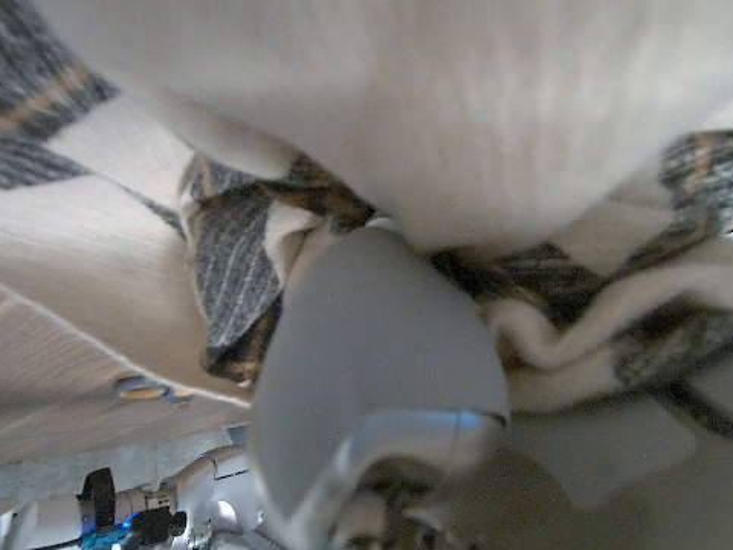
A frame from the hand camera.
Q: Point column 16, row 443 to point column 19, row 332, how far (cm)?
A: Close to 41.0 cm.
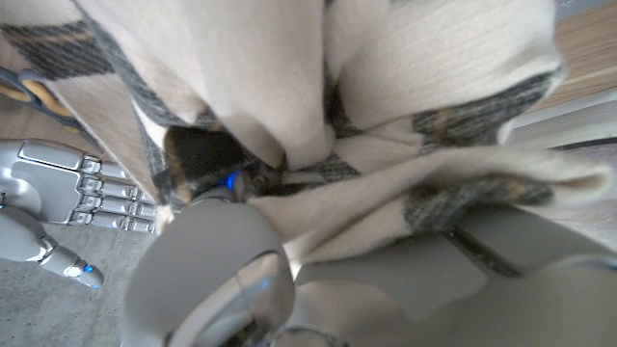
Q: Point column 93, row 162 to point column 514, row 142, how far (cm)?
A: Close to 51.8 cm.
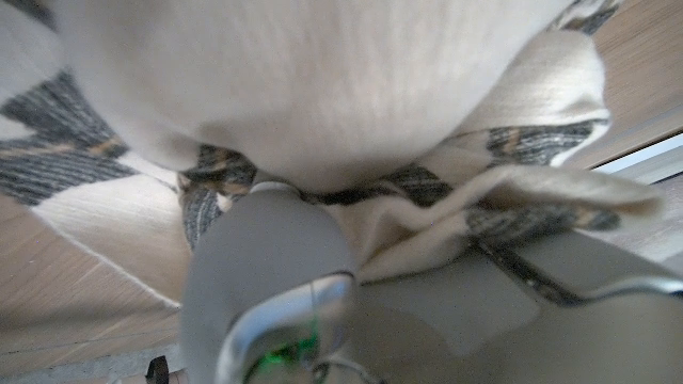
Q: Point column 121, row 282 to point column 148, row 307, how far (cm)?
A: Close to 14.7 cm.
